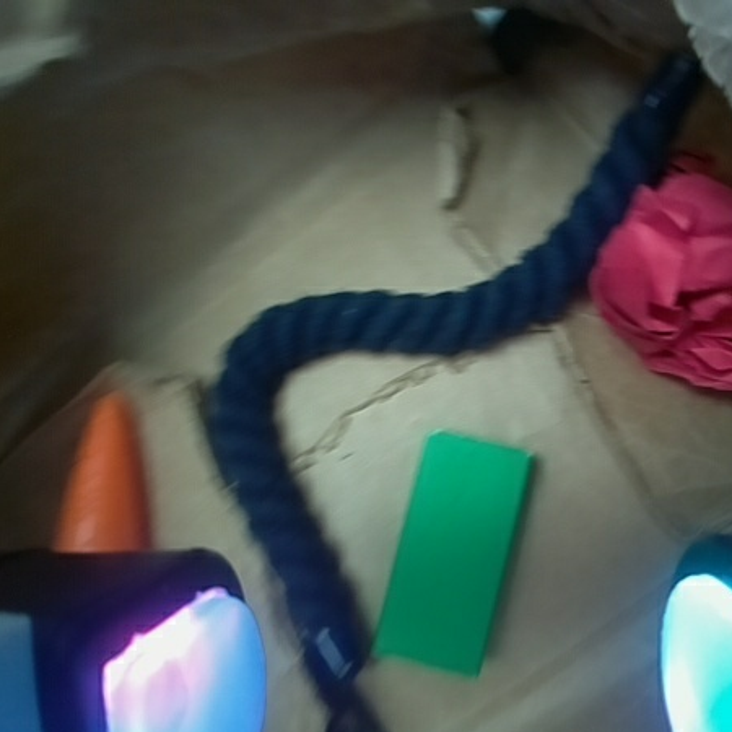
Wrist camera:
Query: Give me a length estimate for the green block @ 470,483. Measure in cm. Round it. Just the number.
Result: 6
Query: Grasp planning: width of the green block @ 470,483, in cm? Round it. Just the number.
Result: 3
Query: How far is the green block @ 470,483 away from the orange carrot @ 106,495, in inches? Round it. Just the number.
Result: 4
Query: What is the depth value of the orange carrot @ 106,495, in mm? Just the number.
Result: 157
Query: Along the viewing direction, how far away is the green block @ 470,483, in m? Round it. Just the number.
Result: 0.14
